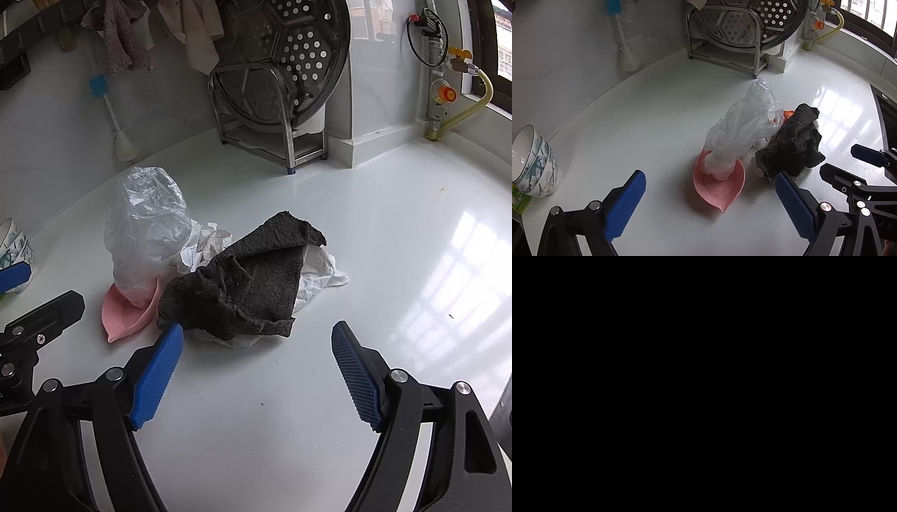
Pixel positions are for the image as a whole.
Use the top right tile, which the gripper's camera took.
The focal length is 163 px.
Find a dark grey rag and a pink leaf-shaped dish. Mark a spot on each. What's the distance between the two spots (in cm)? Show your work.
Dark grey rag: pixel (793, 145), depth ~ 17.5 cm
Pink leaf-shaped dish: pixel (719, 187), depth ~ 20.1 cm
Gap in the image plane ~ 10.4 cm
Depth gap = 20.1 - 17.5 = 2.6 cm
Straight-line distance = sqrt(gap in the image plane**2 + depth gap**2) = sqrt(10.4**2 + 2.6**2) = 10.7 cm
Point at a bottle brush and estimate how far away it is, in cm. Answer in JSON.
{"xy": [623, 36], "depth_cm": 27.5}
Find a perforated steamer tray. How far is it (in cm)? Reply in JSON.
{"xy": [751, 1], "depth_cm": 26.6}
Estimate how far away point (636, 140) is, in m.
0.261
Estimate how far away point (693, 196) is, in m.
0.196
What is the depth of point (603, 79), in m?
0.291
